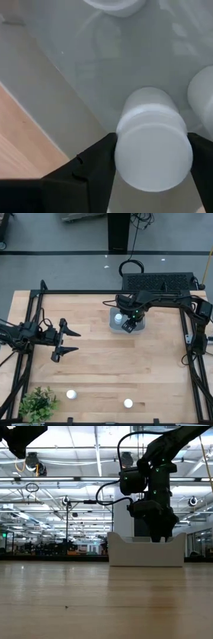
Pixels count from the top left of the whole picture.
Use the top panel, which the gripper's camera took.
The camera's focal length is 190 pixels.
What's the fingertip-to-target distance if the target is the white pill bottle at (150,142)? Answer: 2.9 centimeters
